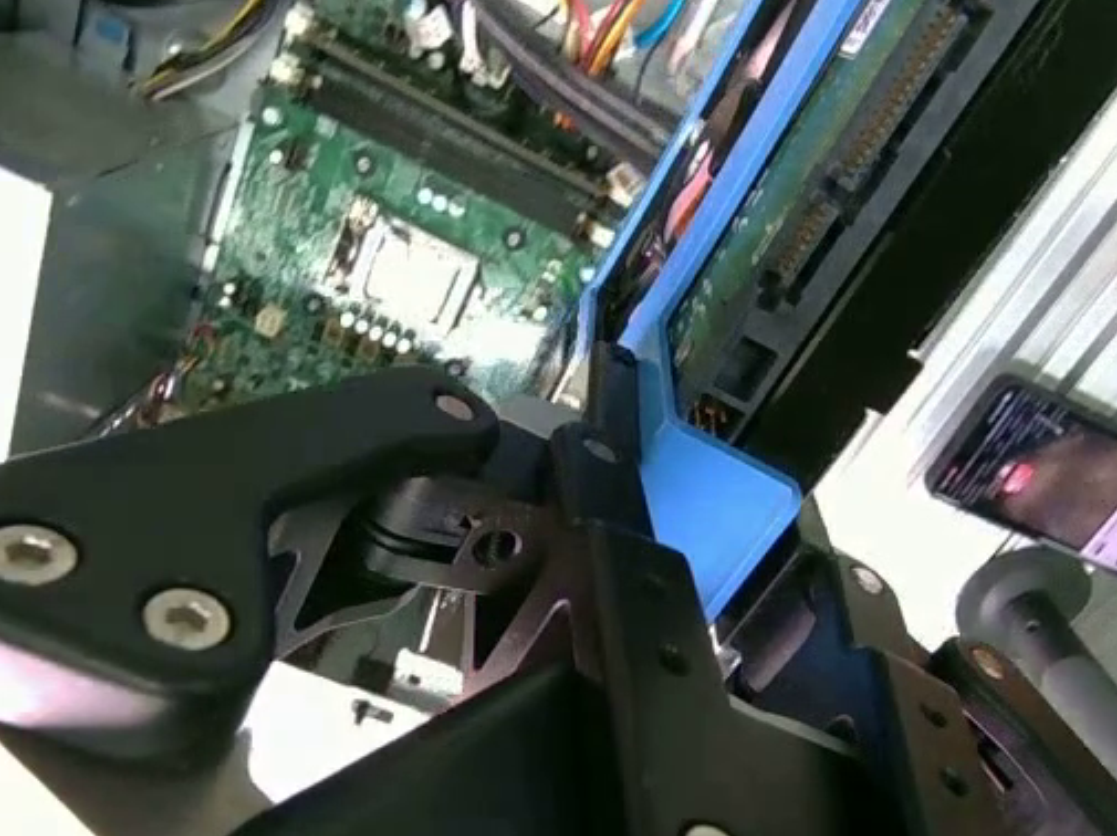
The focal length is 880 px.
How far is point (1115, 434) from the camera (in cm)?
46.9
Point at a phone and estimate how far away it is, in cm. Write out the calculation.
Position in the image: (1029, 465)
Edge pixels: (1049, 543), (1107, 424)
Size in the image = sqrt((1107 - 1049)^2 + (543 - 424)^2) = 132 px
Actual size: about 7.5 cm
Distance = focal length * actual size / size in the image = 880 * 7.5 / 132 = 50.0 cm
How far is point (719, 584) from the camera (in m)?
0.13
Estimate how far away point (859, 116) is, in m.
0.12
